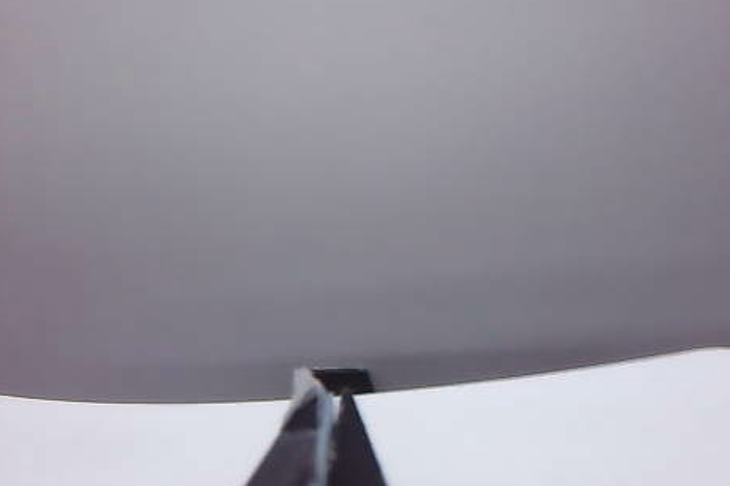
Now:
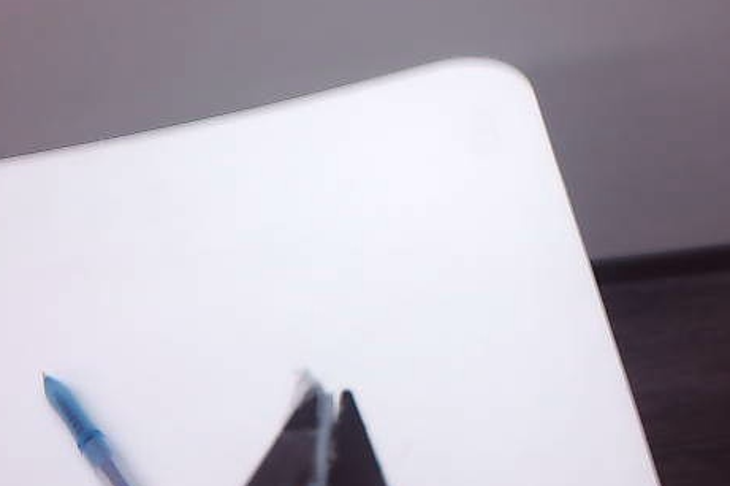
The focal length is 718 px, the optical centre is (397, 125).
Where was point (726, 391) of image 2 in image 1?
out of view
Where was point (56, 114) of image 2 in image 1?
[302, 328]
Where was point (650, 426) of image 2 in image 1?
out of view
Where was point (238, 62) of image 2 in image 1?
[471, 296]
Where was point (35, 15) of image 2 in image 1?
[301, 240]
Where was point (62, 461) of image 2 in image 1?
out of view
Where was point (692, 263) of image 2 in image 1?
out of view
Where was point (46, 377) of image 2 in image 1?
out of view
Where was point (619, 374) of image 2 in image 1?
out of view
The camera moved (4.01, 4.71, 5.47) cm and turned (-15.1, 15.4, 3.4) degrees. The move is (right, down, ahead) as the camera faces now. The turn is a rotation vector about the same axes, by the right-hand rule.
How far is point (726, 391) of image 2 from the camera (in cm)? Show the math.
Same point in image 1: out of view, so can't triangulate
Depth by eye ≈ 102.1 cm
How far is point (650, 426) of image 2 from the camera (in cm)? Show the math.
Same point in image 1: out of view, so can't triangulate
Depth by eye ≈ 100.2 cm
